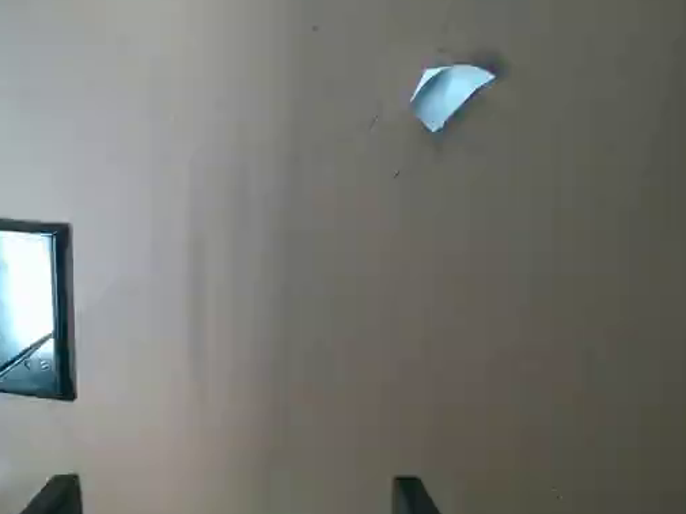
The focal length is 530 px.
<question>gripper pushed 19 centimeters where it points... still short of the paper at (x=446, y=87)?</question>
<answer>Yes.</answer>
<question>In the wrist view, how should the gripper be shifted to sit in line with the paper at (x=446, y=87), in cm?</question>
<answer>Right by 17.0 centimeters, up by 20.9 centimeters.</answer>
